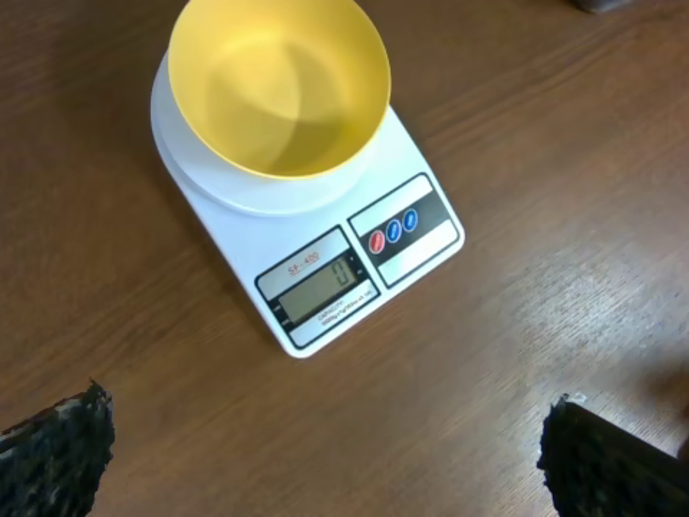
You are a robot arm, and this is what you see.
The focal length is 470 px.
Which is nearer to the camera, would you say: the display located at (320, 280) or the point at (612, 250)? display located at (320, 280)
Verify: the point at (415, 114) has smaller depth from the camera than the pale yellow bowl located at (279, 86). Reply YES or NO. NO.
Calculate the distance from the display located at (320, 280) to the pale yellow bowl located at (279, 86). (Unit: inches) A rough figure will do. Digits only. 5
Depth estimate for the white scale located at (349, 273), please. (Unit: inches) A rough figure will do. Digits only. 12
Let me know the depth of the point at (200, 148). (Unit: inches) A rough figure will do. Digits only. 11
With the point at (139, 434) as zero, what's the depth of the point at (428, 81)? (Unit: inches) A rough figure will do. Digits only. 3
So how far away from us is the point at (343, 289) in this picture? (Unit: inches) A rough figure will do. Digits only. 12
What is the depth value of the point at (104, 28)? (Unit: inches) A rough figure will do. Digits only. 12
